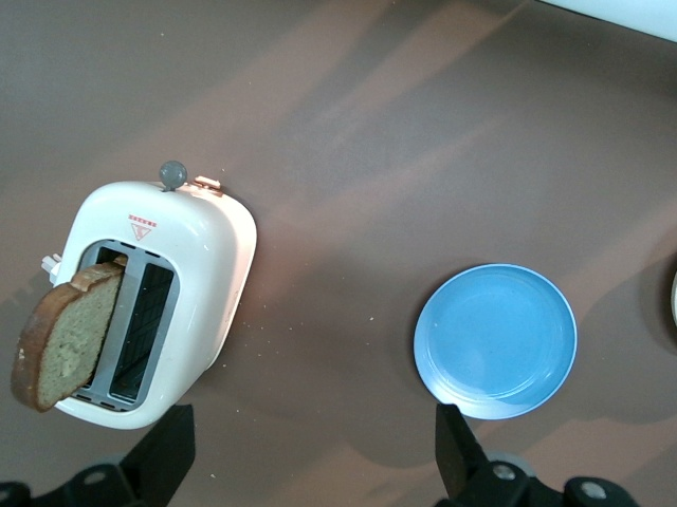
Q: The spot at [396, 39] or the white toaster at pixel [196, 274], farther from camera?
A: the spot at [396, 39]
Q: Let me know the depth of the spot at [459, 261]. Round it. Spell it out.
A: fifty-one centimetres
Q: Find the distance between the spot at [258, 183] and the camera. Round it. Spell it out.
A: fifty centimetres
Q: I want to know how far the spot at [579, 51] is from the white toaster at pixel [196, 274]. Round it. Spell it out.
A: forty-nine centimetres
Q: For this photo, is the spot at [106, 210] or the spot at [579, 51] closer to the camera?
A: the spot at [106, 210]
